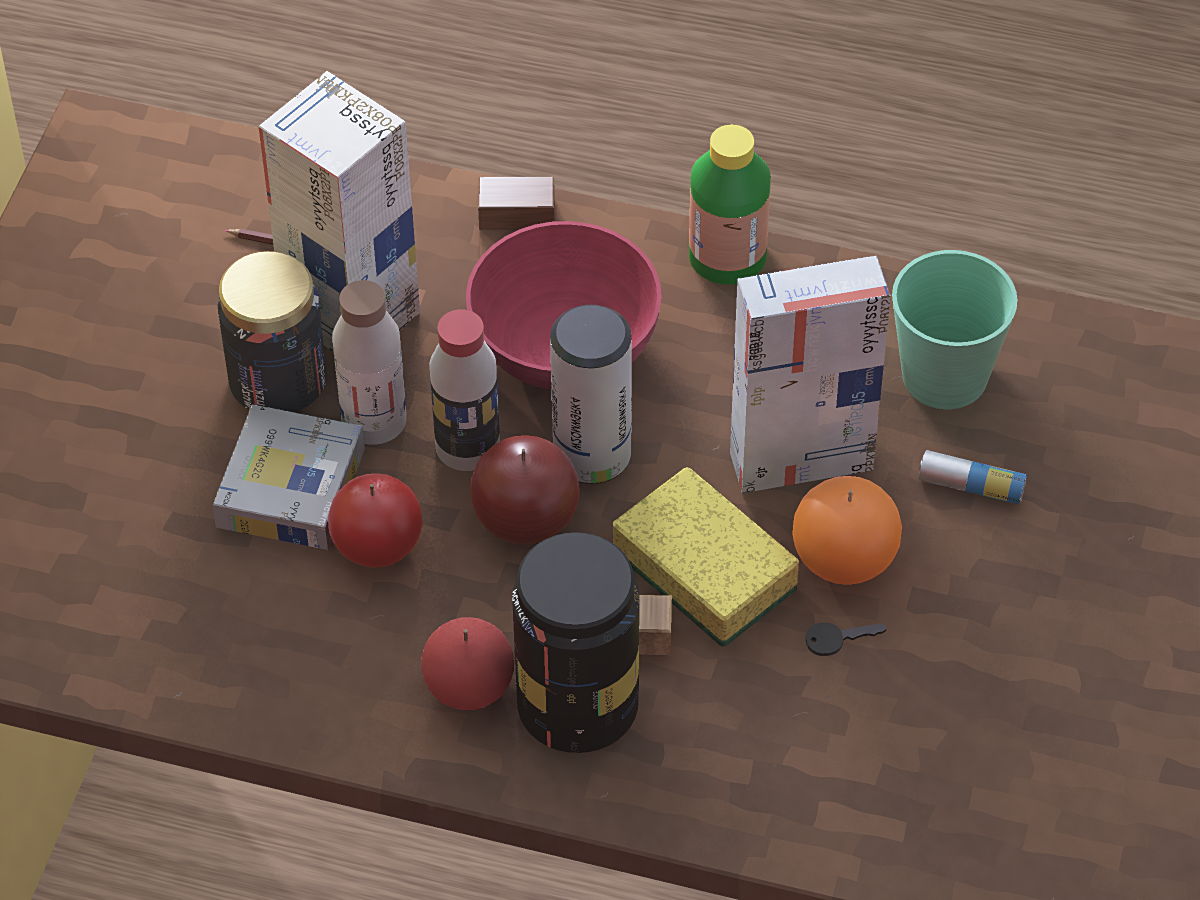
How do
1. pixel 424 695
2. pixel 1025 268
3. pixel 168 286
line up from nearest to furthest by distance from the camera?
1. pixel 424 695
2. pixel 168 286
3. pixel 1025 268

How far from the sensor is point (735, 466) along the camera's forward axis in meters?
2.249

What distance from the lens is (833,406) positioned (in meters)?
2.185

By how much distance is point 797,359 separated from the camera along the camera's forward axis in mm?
2137

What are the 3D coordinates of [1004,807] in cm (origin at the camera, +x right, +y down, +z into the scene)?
(25.5, 22.6, 209.2)

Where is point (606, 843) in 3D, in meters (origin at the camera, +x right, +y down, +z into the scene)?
(0.004, 0.247, 2.078)

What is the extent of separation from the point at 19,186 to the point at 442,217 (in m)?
0.311

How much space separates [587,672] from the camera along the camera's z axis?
80.24 inches

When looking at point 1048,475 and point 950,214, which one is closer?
point 1048,475

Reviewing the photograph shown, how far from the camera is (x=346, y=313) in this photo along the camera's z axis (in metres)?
2.175

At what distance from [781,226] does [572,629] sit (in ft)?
4.985

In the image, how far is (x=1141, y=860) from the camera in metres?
2.068

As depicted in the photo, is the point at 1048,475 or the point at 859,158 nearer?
the point at 1048,475

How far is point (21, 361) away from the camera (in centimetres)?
231.5

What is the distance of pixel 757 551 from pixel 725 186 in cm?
27.2

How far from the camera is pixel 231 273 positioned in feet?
7.301

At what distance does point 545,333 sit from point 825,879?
0.471 metres
